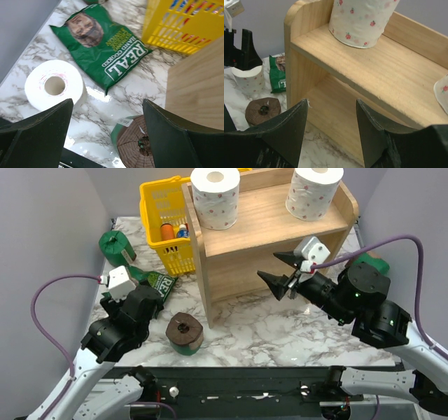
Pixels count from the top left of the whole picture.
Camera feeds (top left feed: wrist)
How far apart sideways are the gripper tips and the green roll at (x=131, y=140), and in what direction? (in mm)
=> 42 mm to the right
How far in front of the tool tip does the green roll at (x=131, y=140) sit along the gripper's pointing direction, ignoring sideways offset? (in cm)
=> 0.8 cm
